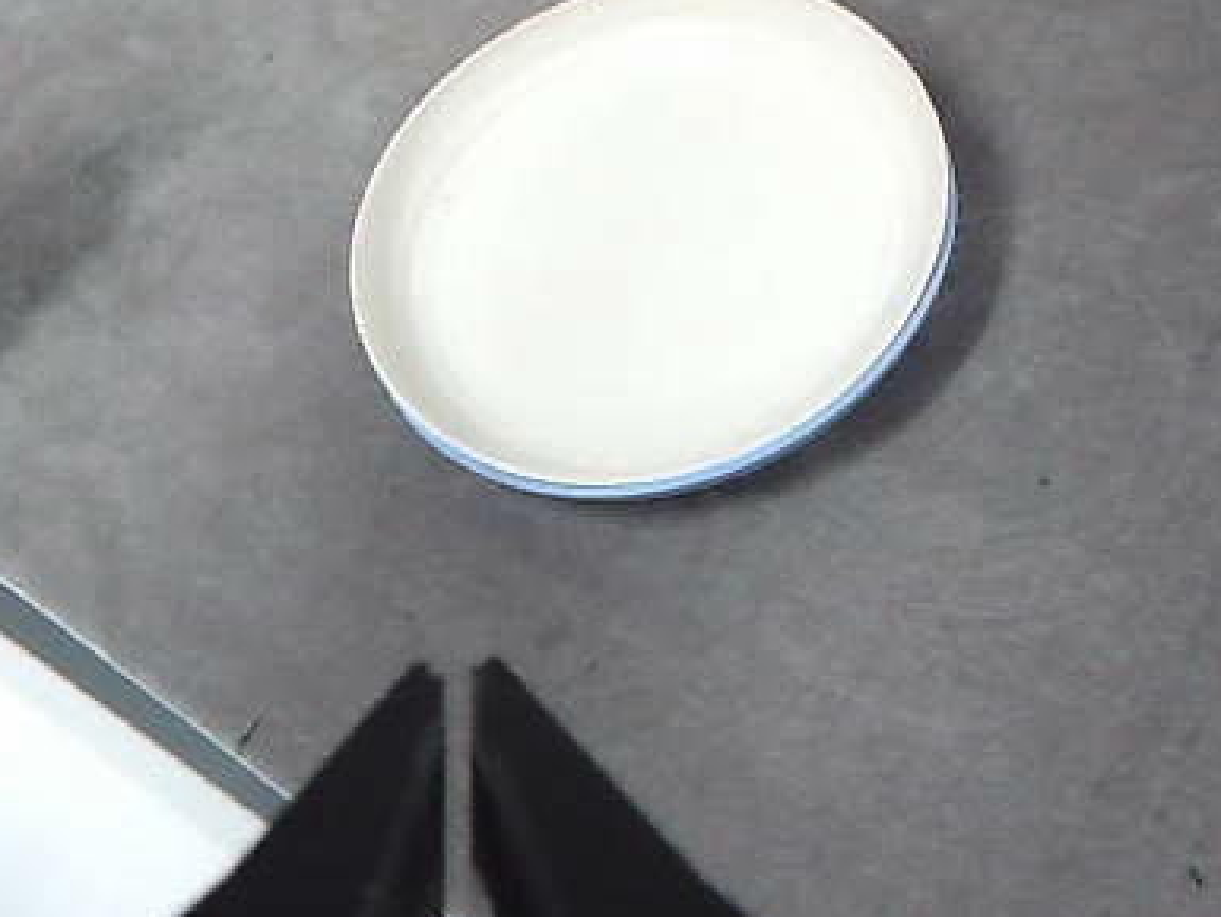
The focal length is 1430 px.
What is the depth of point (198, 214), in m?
0.603
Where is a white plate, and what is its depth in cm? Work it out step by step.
Location: (654, 236)
Edge pixels: (372, 357), (935, 116)
Apparent size = sqrt((935 - 372)^2 + (357 - 116)^2) = 612 px
Actual size: about 19.8 cm
Distance from the camera = focal length * actual size / apparent size = 1430 * 19.8 / 612 = 46.3 cm
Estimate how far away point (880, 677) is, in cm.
38.9
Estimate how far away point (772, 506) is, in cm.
42.9
